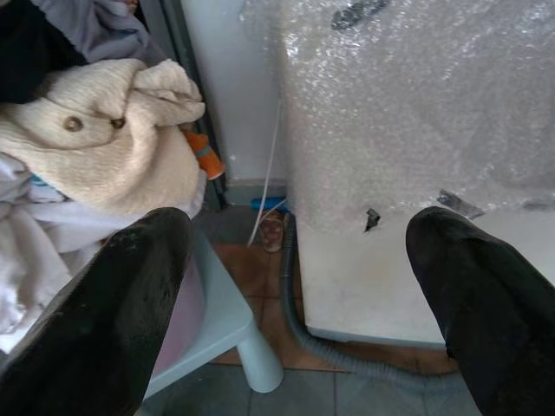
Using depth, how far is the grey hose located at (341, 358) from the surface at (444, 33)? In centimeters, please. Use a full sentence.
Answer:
The real-world distance between the grey hose located at (341, 358) and the surface at (444, 33) is approximately 70.2 centimeters.
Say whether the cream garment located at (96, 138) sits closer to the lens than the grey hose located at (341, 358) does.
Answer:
Yes
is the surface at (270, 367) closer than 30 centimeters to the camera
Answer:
No
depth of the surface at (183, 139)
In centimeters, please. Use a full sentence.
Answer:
Looking through the camera, the surface at (183, 139) is about 36.4 centimeters away.
